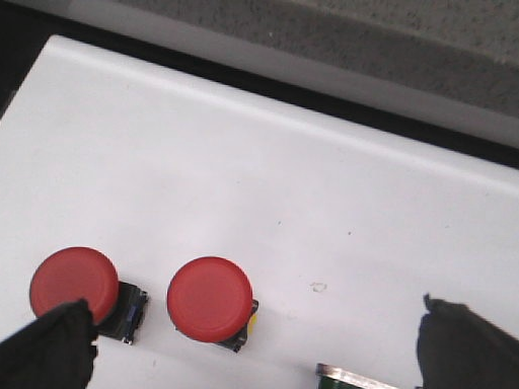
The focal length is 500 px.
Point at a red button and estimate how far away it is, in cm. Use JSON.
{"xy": [77, 273], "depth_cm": 22.1}
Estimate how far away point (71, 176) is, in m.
0.32
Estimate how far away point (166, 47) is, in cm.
34.4
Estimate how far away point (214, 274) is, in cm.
22.3
